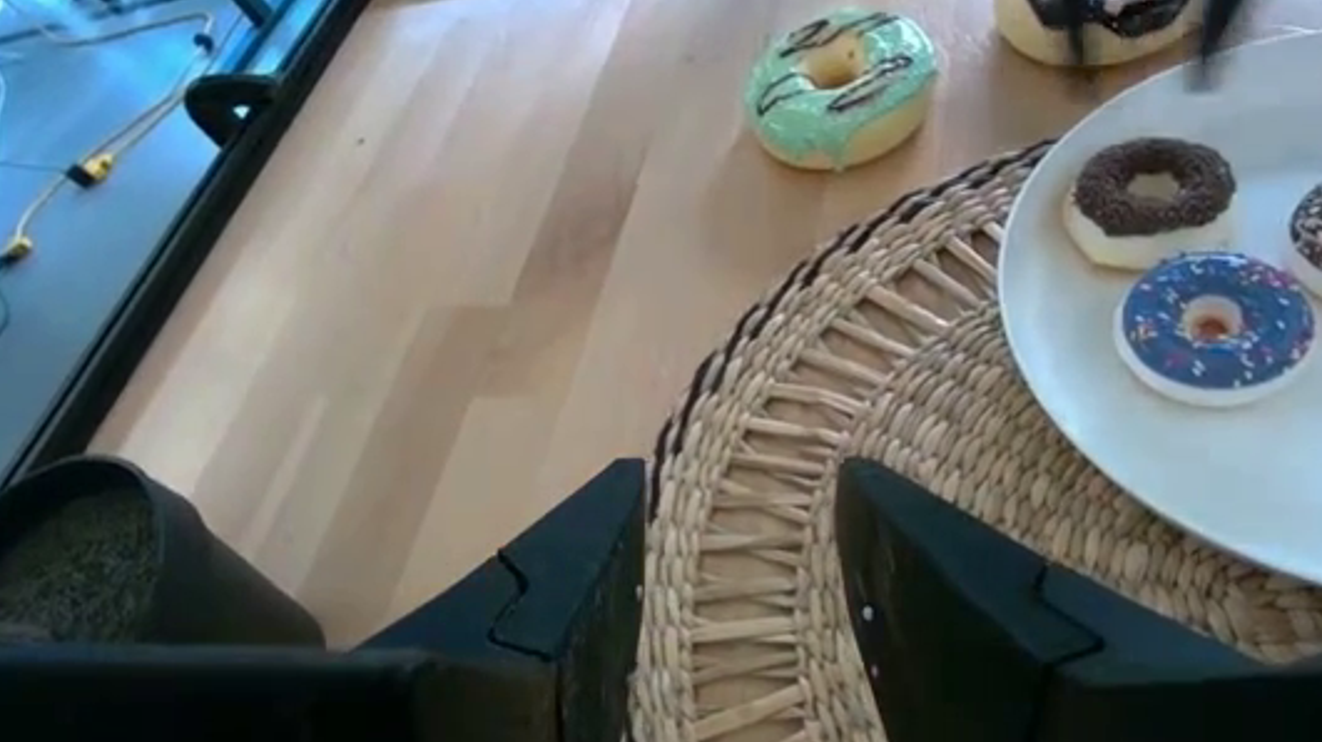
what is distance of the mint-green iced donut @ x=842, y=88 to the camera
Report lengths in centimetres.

34.2 centimetres

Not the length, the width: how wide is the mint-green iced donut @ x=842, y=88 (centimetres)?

8.3 centimetres

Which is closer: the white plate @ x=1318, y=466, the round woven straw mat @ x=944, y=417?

the white plate

